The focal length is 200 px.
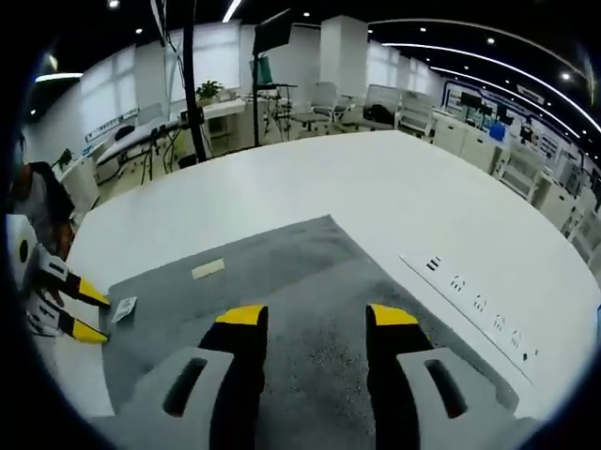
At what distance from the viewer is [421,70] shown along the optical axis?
4115 millimetres

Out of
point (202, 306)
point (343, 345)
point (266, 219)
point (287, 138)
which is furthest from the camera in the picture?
point (287, 138)

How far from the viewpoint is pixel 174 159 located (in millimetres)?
2471

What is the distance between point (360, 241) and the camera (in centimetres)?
23.9

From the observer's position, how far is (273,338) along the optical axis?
0.479 feet

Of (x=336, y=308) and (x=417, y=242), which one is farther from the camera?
(x=417, y=242)

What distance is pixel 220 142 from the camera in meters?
2.842

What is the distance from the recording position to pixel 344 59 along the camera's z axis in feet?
9.636

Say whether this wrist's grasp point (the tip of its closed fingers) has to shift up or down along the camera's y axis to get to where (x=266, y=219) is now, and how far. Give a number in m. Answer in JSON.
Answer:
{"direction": "up", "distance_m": 0.055}

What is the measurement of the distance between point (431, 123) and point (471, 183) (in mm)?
2051

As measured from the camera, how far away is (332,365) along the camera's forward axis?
0.128 metres

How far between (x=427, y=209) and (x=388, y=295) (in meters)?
0.192

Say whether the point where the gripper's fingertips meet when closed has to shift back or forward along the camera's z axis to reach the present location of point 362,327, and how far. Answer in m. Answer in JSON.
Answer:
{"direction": "forward", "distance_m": 0.027}

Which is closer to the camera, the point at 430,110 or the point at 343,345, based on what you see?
the point at 343,345

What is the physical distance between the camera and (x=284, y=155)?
0.457 m

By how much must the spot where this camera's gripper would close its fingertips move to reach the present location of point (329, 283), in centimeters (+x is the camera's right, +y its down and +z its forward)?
(0.7, 0.9, 6.5)

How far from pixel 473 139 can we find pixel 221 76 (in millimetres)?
4360

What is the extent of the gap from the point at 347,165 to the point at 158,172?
292.1 cm

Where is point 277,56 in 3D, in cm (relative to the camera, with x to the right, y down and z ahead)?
(-72.7, -349.8, 314.8)

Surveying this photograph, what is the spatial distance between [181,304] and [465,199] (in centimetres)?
51.6

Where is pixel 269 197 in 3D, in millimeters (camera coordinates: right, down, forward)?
(-66, -36, 312)

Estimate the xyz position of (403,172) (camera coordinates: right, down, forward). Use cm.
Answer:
(20.8, -10.8, 40.8)

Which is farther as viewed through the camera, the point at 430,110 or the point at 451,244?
the point at 430,110

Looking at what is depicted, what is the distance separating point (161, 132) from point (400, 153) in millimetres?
661

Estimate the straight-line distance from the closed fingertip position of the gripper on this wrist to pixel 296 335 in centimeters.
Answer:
5.5

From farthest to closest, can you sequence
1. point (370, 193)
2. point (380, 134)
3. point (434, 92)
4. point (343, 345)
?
point (434, 92) → point (380, 134) → point (370, 193) → point (343, 345)

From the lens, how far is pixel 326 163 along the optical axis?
420 mm
